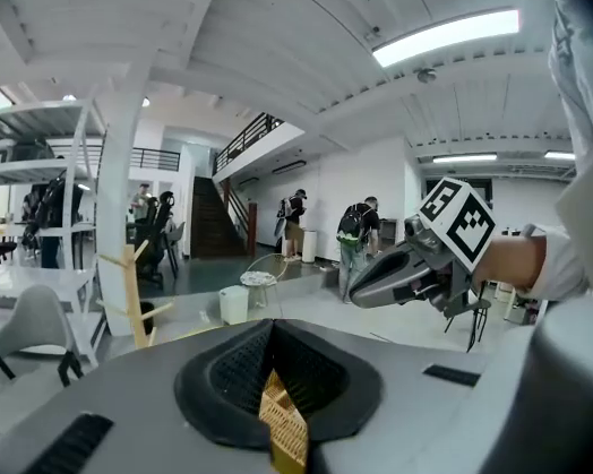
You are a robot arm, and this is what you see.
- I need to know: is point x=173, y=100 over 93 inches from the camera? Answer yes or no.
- yes
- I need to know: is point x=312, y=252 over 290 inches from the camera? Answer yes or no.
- no
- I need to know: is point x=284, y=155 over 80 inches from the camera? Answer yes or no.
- yes
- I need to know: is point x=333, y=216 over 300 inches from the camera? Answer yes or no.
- no
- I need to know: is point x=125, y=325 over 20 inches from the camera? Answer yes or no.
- yes
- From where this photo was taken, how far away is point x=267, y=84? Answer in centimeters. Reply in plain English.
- From the lens, point x=267, y=84 is about 173.9 centimeters away.
